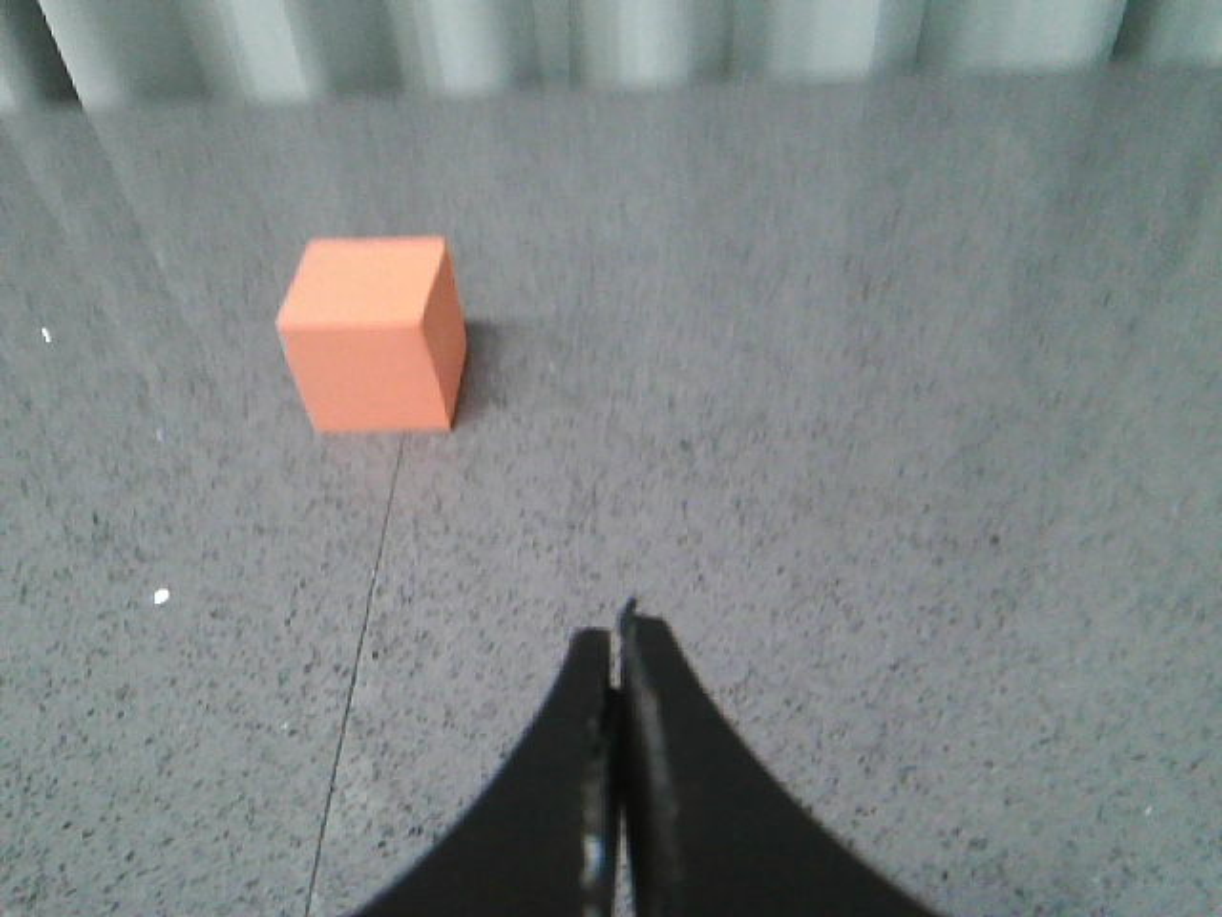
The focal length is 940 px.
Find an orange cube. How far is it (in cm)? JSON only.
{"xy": [371, 329], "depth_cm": 37.5}
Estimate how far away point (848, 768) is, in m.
0.300
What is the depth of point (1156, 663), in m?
0.321
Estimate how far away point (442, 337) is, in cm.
40.4
